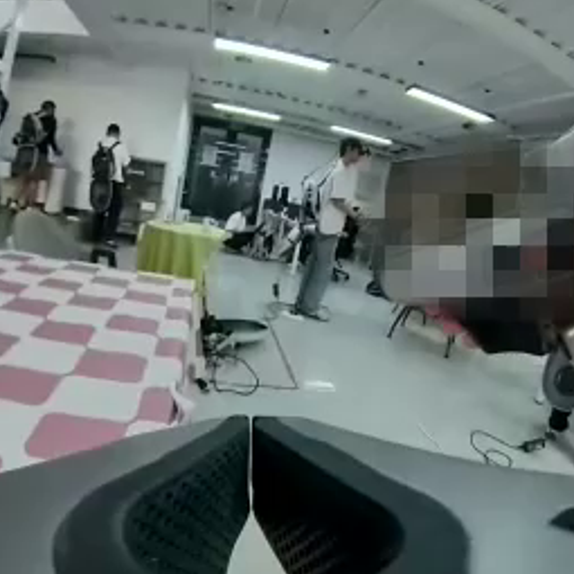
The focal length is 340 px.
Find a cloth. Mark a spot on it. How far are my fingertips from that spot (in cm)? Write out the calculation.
Where the fingertips would meet: at (271, 405), depth ≈ 11.0 cm
Cloth: at (172, 250), depth ≈ 205.7 cm
Forward = object depth − fingertip depth = 205.7 − 11.0 = 194.7 cm
Right of the fingertips ≈ -47.5 cm
Down from the fingertips ≈ -4.6 cm
Straight-line distance = √(forward² + right² + down²) = √(194.7² + (-47.5)² + (-4.6)²) = 200.5 cm
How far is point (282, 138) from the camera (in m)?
5.103
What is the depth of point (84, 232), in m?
4.505
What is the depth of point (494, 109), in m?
3.857
